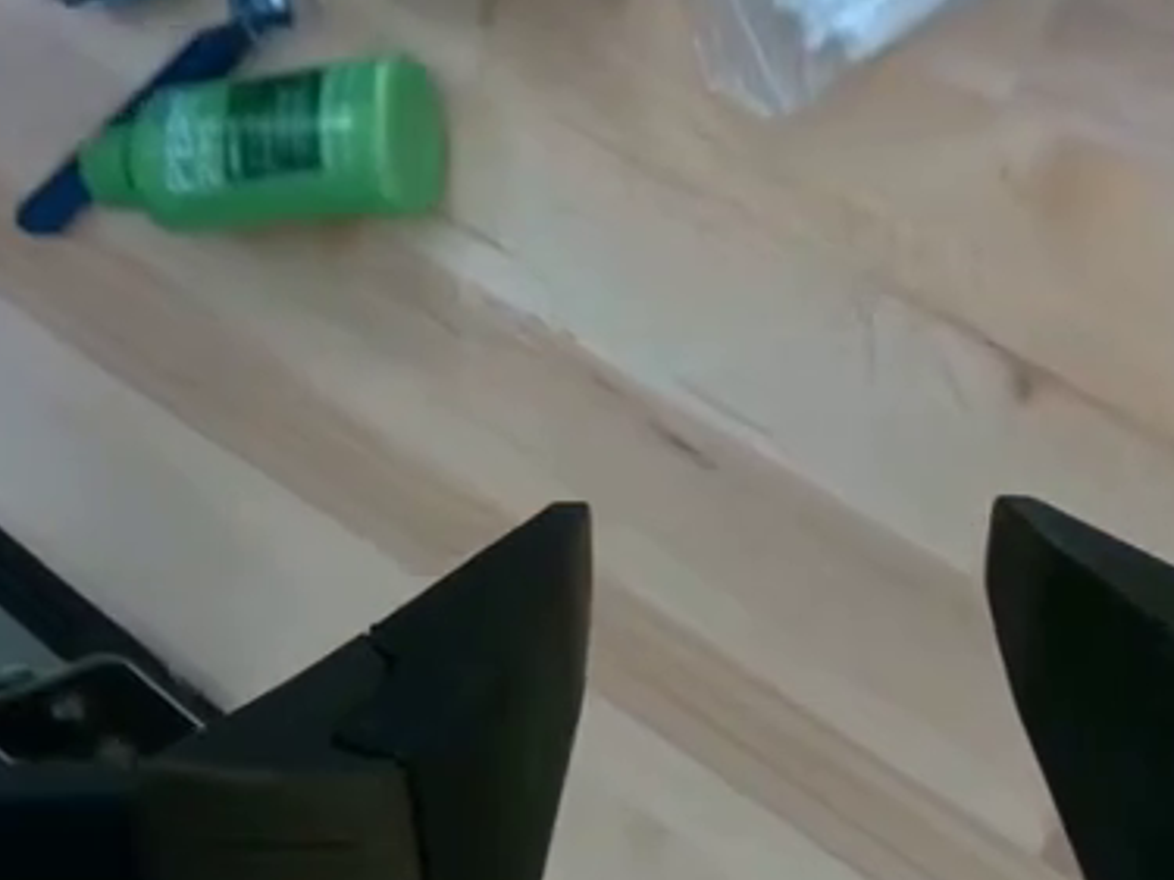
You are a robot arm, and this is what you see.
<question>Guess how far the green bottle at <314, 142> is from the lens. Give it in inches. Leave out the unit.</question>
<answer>9.2</answer>
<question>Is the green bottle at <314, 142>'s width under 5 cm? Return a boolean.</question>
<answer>true</answer>
